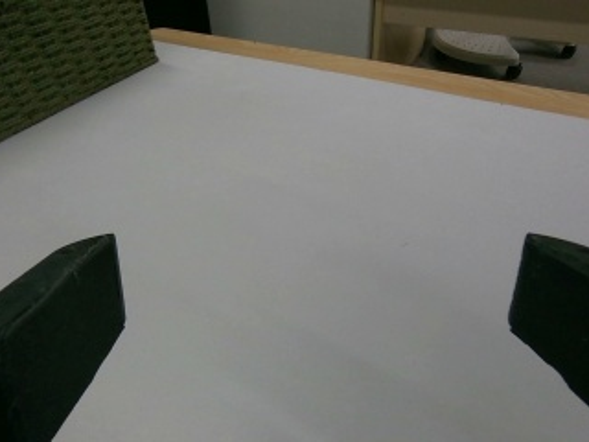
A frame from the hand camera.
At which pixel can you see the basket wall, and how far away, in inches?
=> (0, 63), 15.0 in
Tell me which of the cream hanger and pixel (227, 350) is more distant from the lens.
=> Not found
